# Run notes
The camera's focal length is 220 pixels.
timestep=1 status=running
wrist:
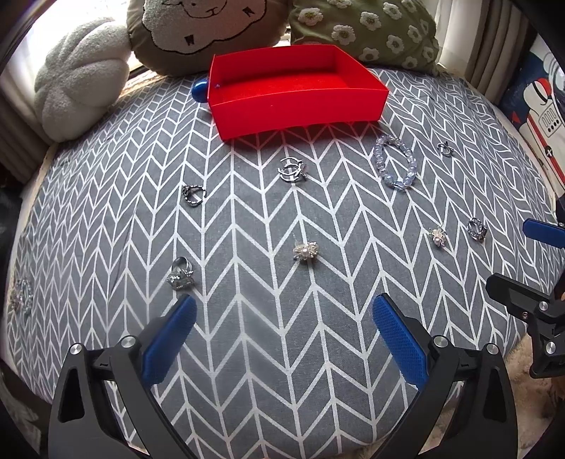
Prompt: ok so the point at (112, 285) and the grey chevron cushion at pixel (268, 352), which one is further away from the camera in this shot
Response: the point at (112, 285)

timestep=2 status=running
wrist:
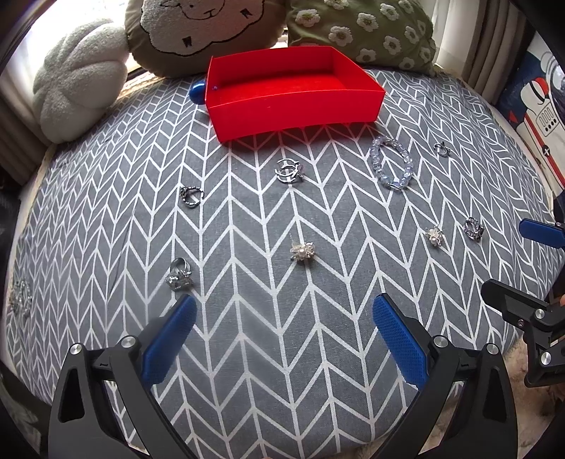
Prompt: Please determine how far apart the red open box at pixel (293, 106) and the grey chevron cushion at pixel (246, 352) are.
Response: around 23cm

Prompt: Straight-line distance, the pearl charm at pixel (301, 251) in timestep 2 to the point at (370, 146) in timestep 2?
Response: around 16cm

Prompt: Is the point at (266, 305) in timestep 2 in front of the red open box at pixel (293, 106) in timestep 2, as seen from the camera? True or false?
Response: true

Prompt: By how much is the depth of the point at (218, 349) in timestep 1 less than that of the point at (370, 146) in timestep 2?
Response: 8cm

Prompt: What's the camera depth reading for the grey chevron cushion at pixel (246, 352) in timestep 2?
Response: around 14cm

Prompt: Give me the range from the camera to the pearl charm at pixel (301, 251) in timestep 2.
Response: around 16cm

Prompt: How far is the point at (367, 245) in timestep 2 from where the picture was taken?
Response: around 17cm

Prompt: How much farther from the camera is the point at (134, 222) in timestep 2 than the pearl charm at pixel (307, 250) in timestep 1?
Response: 3cm

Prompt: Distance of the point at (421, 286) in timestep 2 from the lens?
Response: around 15cm

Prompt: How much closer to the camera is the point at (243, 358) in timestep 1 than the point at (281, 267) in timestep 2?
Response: 3cm

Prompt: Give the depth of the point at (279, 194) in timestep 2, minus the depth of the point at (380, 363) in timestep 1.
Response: 7cm

